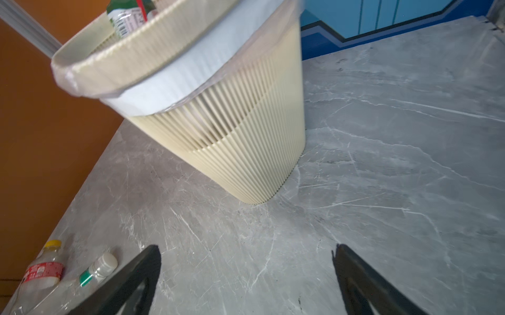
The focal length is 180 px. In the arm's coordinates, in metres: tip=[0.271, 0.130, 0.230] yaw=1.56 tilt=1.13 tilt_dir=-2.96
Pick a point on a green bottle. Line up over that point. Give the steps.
Green bottle: at (128, 13)
Going straight down, the gripper lands at: (301, 276)
Offset right in the picture ≈ -0.122 m
Offset up in the picture ≈ 0.246 m
Picture right, in the arm's axes = (cos(yaw), sin(yaw)) = (cos(1.56), sin(1.56)) = (0.011, 1.000)
Picture up, in the arm's axes = (-sin(yaw), cos(yaw)) = (-1.000, 0.011)
Move = offset right × picture right + offset up × picture up = -0.122 × (0.011, 1.000) + 0.246 × (-1.000, 0.011) = (-0.247, -0.119) m
Target = tip + move = (0.271, 0.130) + (-0.247, -0.119) = (0.024, 0.011) m
Distance to move = √((-0.247)² + (-0.119)²) = 0.274 m
Lined up before moving (within 0.02 m)? 0.274 ≥ 0.02, so no
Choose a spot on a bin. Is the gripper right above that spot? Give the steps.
Bin: at (213, 97)
Going straight down, the gripper lands at: (301, 276)
Offset right in the picture ≈ -0.018 m
Offset up in the picture ≈ 0.106 m
Picture right, in the arm's axes = (cos(yaw), sin(yaw)) = (cos(1.56), sin(1.56)) = (0.011, 1.000)
Picture up, in the arm's axes = (-sin(yaw), cos(yaw)) = (-1.000, 0.011)
Move = offset right × picture right + offset up × picture up = -0.018 × (0.011, 1.000) + 0.106 × (-1.000, 0.011) = (-0.106, -0.017) m
Target = tip + move = (0.271, 0.130) + (-0.106, -0.017) = (0.165, 0.113) m
Distance to move = √((-0.106)² + (-0.017)²) = 0.107 m
Lined up (within 0.02 m)? 0.107 ≥ 0.02, so no
